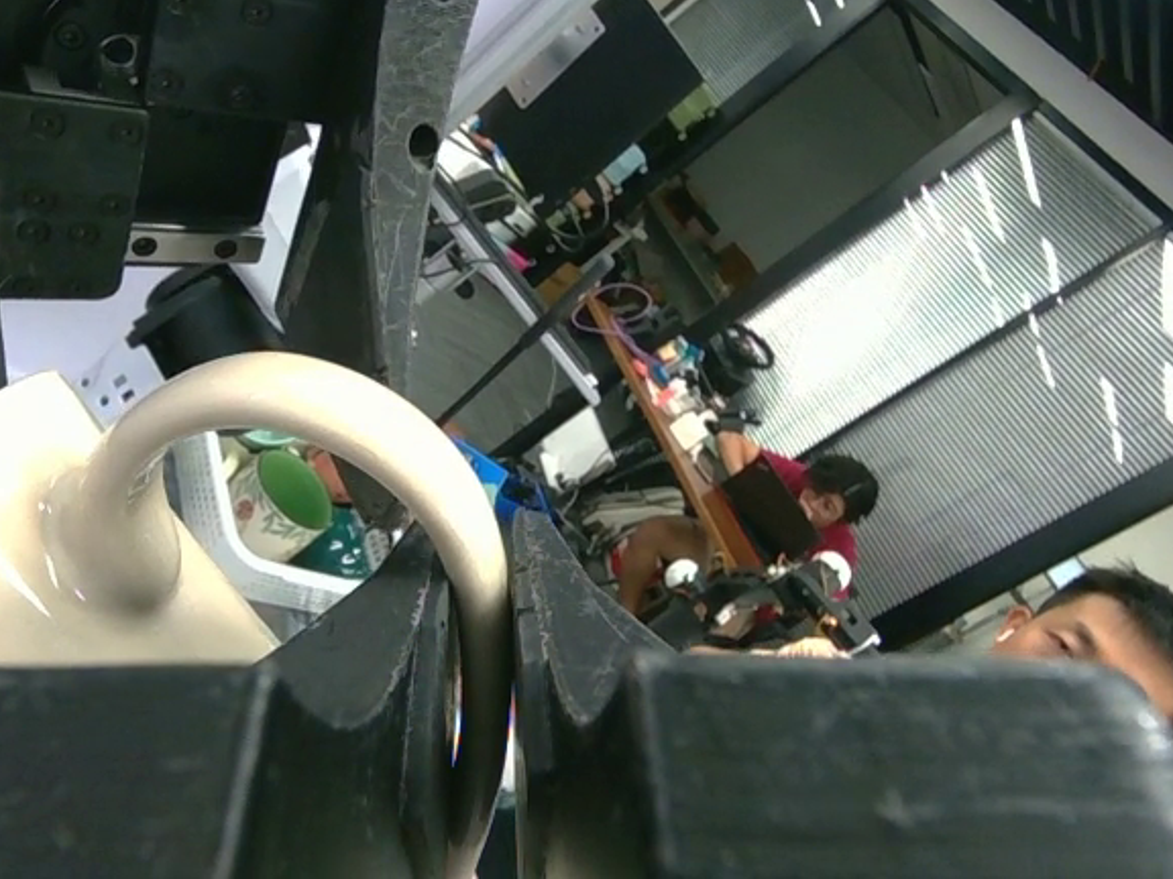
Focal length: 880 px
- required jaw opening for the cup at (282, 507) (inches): 3.8
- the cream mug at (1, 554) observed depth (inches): 4.1
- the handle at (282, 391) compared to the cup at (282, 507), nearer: handle
